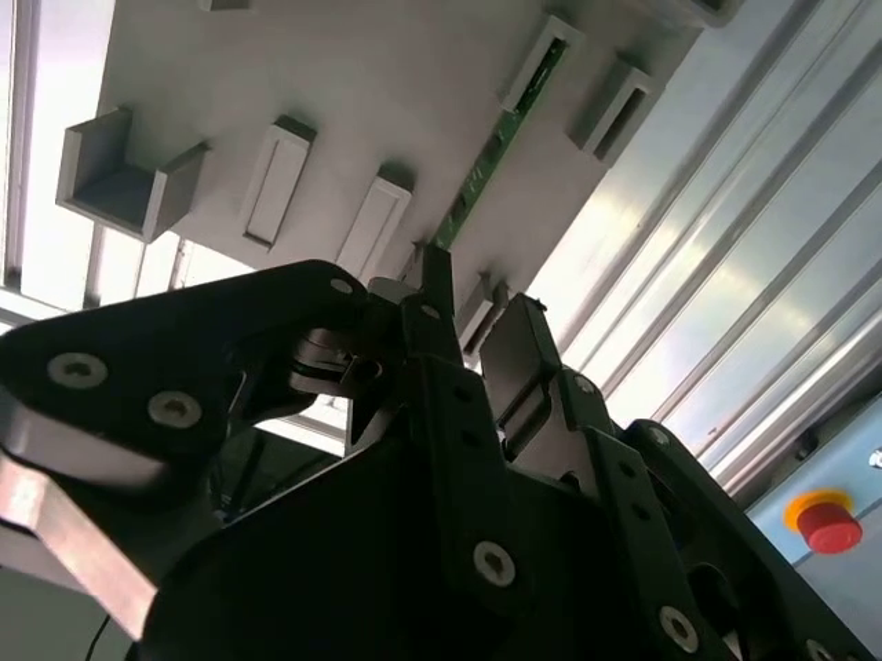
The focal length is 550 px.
breadth of the red button - 1.0 inches.
the red button camera depth - 11.7 inches.
